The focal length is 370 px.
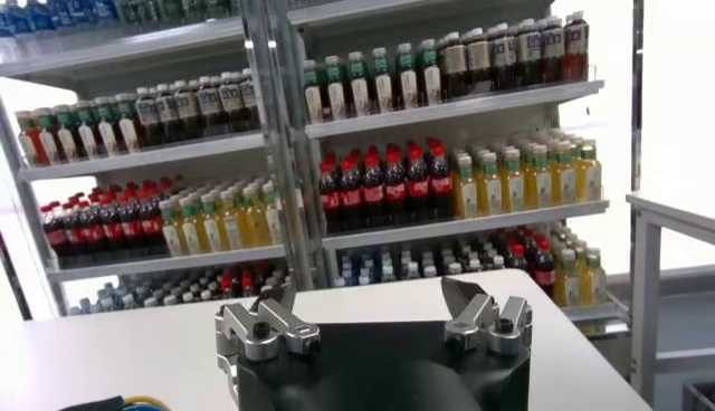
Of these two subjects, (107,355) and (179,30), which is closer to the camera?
(107,355)

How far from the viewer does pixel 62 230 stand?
1.274m

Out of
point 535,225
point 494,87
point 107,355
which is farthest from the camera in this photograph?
point 535,225

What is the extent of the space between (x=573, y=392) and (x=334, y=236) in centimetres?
88.5

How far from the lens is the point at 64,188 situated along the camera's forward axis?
1851 mm

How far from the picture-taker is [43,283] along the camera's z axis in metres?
2.048

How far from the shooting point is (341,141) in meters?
1.454

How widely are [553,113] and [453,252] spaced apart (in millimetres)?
667

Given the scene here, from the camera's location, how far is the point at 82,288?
204.9cm

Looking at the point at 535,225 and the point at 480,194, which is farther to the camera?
the point at 535,225

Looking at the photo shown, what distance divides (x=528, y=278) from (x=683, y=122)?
140.9cm

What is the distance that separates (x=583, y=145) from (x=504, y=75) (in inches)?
12.53

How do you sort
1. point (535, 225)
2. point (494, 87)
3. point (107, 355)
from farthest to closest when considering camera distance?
1. point (535, 225)
2. point (494, 87)
3. point (107, 355)

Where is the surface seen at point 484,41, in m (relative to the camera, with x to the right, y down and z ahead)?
(0.362, -0.496, 1.088)

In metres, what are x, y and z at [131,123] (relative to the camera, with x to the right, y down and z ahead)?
(-0.757, -0.284, 1.207)

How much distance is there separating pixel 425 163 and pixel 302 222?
421 millimetres

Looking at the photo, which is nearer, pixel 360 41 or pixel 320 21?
pixel 320 21

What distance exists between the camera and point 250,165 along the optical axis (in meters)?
1.506

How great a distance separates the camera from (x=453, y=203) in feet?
3.859

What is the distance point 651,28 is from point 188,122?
1718 millimetres

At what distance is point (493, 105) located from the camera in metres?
1.079

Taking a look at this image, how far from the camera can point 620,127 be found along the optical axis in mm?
1425

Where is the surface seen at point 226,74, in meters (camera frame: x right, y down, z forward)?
(-0.430, -0.430, 1.170)
